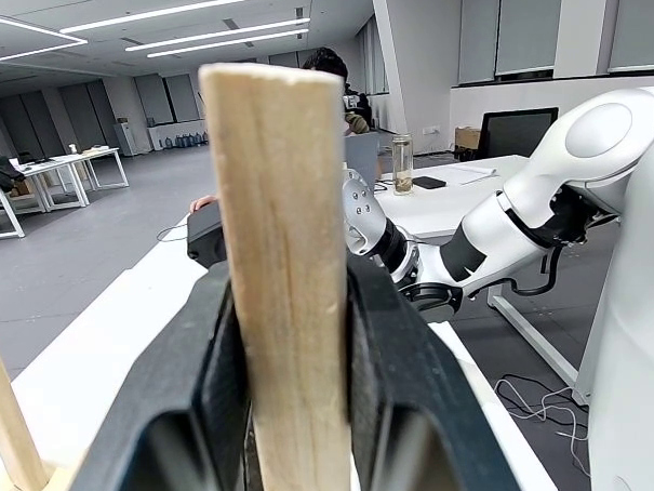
Could you estimate how far the surface at [414, 250] is from the camera? (in millimeters)
The camera is 422 millimeters from the surface at [414, 250].
Camera-to-surface at [225, 305] range? (in millimeters)
Depth: 69 millimeters.
Say which is more distant from the camera: the surface at [268, 399] or the surface at [168, 284].
That would be the surface at [168, 284].
Looking at this photo, what's the depth of the surface at [548, 369]? (in millimeters)
I'd say 1308 millimeters.
The surface at [116, 332] is how far from the camera? (in millimeters)
Approximately 592 millimeters.
How far off is the surface at [235, 187] from whoever took this picture? (in millimeters)
The camera is 61 millimeters from the surface at [235, 187].
